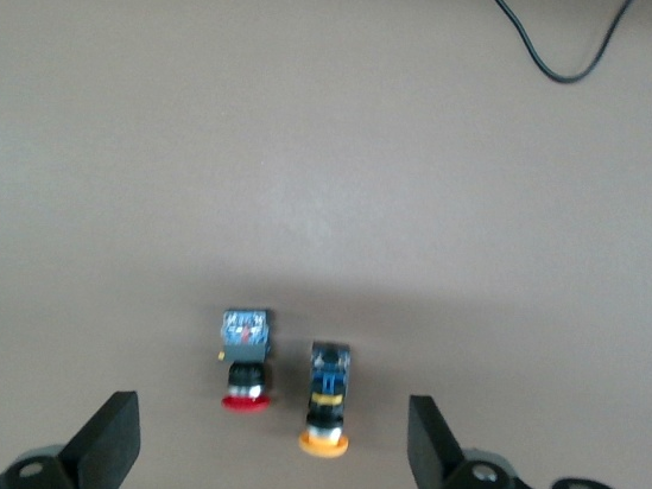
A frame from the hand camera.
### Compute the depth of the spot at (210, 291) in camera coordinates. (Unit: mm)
383 millimetres or so.

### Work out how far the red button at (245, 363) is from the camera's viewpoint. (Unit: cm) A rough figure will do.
It's 36 centimetres away.

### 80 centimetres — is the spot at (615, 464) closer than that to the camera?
Yes

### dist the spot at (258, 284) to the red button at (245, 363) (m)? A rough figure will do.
Roughly 0.07 metres.

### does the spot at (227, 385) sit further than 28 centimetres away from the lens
Yes

